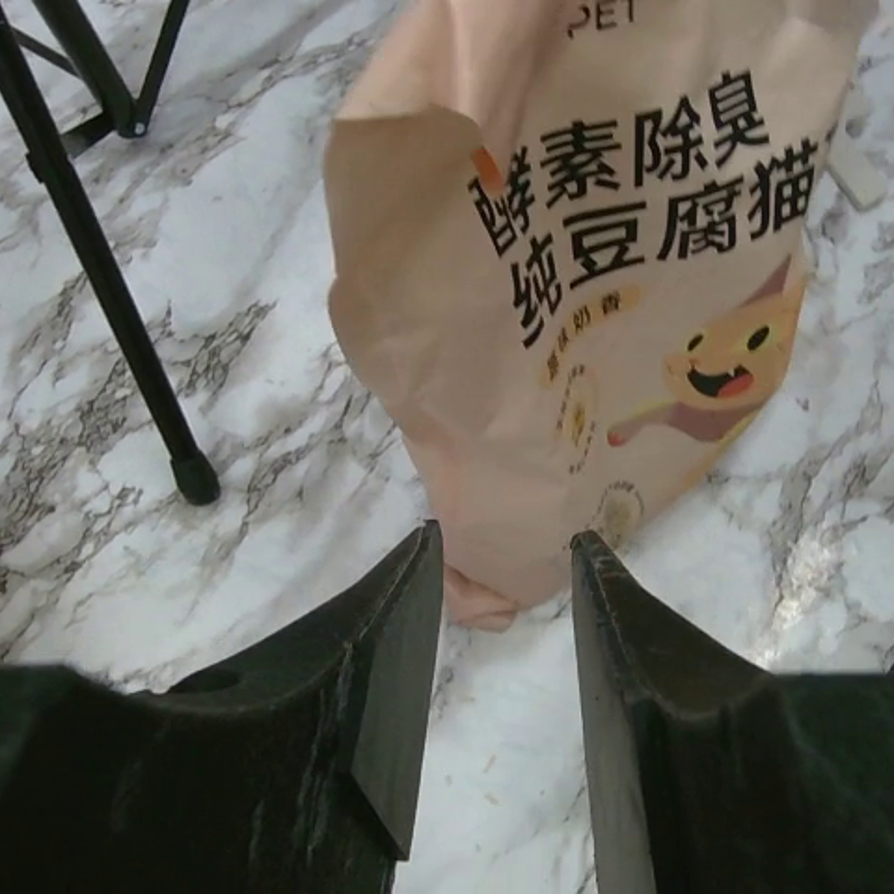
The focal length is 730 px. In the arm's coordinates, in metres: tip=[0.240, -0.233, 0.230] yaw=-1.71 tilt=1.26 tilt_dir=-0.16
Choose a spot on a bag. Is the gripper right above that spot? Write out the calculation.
Bag: pixel (572, 185)
Where the gripper would land: (502, 665)
Gap right in the picture ≈ 0.017 m
Gap up in the picture ≈ 0.102 m
Picture right, in the arm's axes = (cos(yaw), sin(yaw)) = (cos(-1.71), sin(-1.71)) = (-0.139, -0.990)
Picture up, in the arm's axes = (-sin(yaw), cos(yaw)) = (0.990, -0.139)
Move = gap right × picture right + gap up × picture up = 0.017 × (-0.139, -0.990) + 0.102 × (0.990, -0.139) = (0.099, -0.031) m
New position = tip + move = (0.240, -0.233) + (0.099, -0.031) = (0.339, -0.264) m
Distance to move = √(0.099² + (-0.031)²) = 0.104 m
Lined up (within 0.02 m)? 0.104 ≥ 0.02, so no
